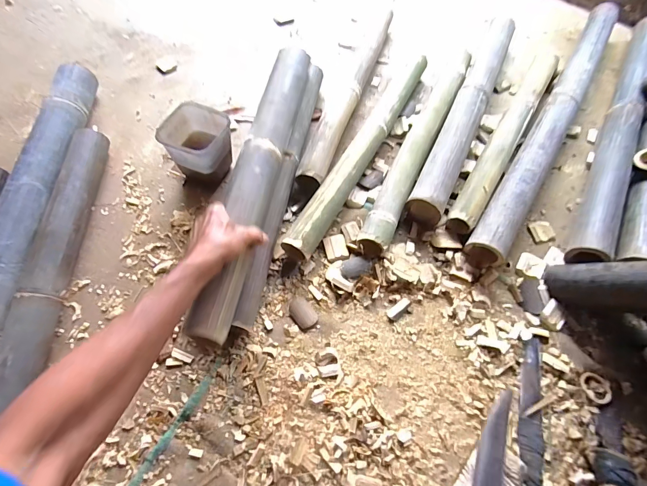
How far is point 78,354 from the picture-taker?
12.18 inches

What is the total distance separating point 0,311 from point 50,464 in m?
0.40

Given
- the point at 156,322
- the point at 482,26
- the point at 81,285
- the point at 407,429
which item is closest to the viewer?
the point at 156,322

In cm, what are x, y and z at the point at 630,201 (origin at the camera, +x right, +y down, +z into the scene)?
(65.1, -8.8, 71.7)

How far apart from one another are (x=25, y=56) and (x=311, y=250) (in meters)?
0.84

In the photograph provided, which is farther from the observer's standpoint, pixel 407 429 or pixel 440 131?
pixel 440 131

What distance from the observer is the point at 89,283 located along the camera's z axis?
616mm

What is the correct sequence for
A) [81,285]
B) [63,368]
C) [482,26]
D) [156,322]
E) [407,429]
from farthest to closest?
[482,26] > [81,285] > [407,429] > [156,322] > [63,368]

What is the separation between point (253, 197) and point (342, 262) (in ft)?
0.70

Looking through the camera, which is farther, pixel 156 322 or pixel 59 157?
pixel 59 157

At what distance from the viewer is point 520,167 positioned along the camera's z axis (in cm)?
71.1

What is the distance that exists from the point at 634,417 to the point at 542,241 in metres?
0.33

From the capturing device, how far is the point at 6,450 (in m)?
0.25

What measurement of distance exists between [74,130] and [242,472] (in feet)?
2.33

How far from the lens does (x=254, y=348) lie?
22.79 inches

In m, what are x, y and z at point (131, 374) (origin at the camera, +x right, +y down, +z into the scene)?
(-0.192, 0.132, 0.339)

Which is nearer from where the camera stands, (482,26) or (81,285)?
(81,285)

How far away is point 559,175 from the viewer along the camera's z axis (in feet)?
2.61

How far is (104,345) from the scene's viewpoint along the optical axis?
0.32 meters

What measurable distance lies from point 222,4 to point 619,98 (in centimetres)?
108.2

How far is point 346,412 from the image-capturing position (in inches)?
21.29

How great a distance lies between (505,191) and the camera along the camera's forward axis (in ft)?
2.25

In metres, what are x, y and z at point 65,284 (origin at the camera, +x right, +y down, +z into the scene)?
(-0.447, 0.072, 0.586)
